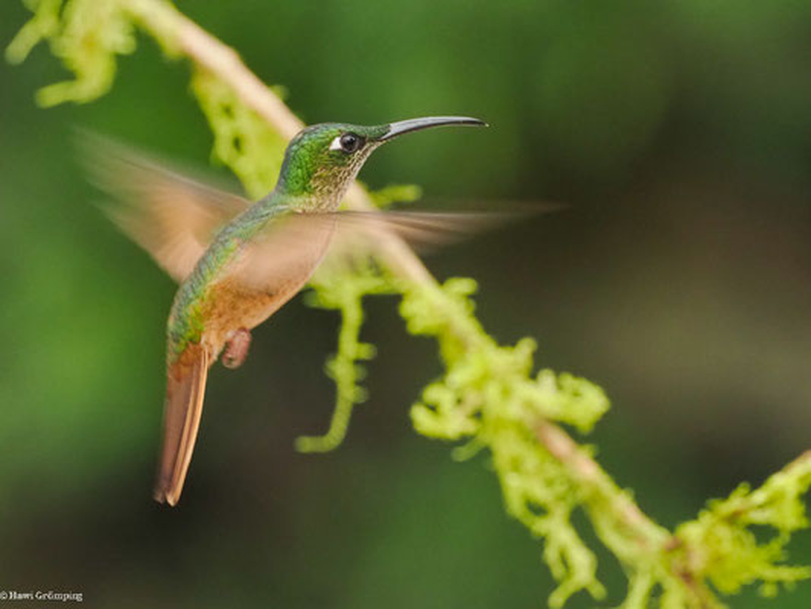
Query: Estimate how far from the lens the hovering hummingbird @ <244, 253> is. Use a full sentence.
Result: The camera is separated from the hovering hummingbird @ <244, 253> by 43.4 centimetres.
